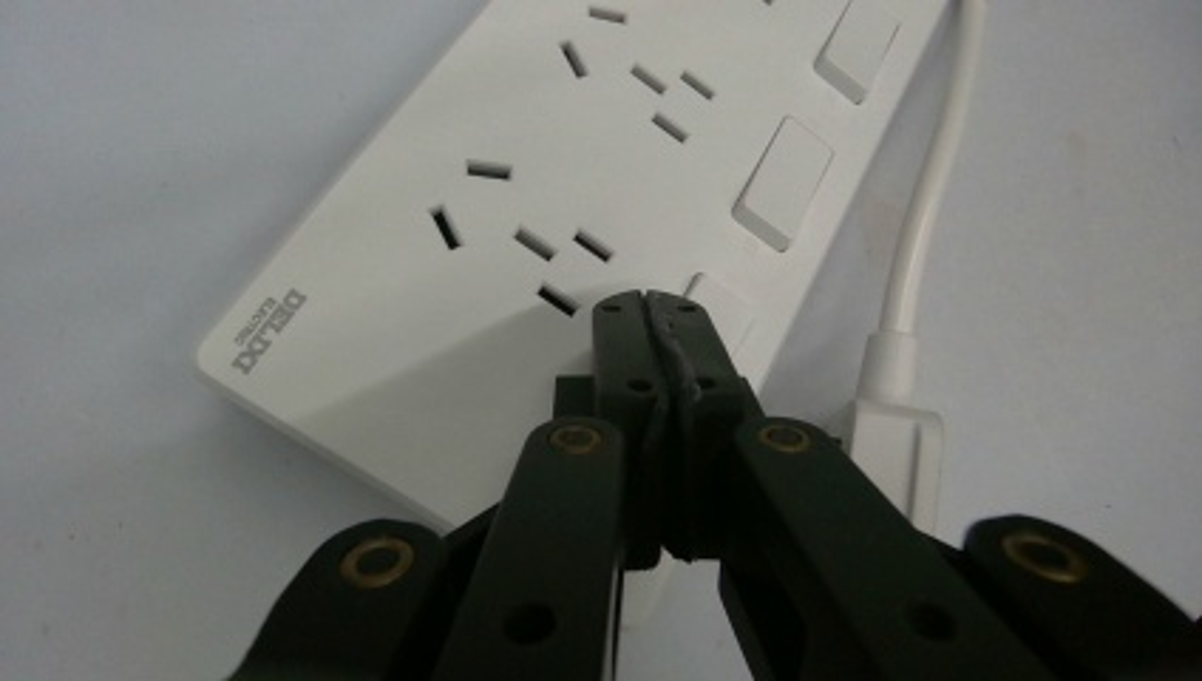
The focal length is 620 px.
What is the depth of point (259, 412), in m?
0.095
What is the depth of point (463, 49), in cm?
11.5
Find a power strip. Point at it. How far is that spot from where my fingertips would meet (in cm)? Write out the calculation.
Where the fingertips would meet: at (656, 351), depth: about 11.2 cm
Power strip: at (627, 146), depth: about 12.1 cm
Ahead = object depth - fingertip depth = 12.1 - 11.2 = 0.9 cm
Right of the fingertips: about -0.5 cm
Down from the fingertips: about -4.0 cm
Distance = sqrt(ahead^2 + right^2 + down^2) = sqrt(0.9^2 + (-0.5)^2 + (-4.0)^2) = 4.1 cm
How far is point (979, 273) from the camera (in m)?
0.173
